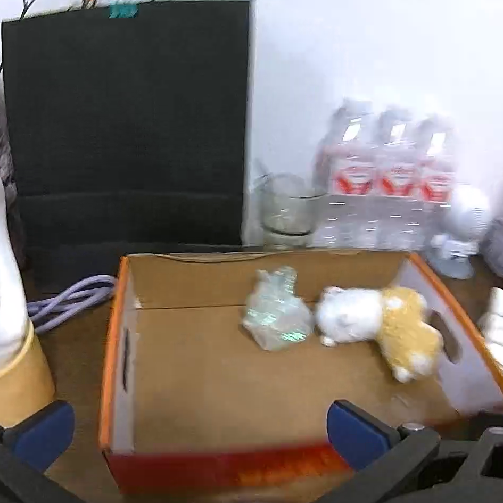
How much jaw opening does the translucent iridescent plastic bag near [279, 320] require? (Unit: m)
0.060 m

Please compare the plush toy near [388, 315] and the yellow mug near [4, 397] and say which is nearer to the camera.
the yellow mug

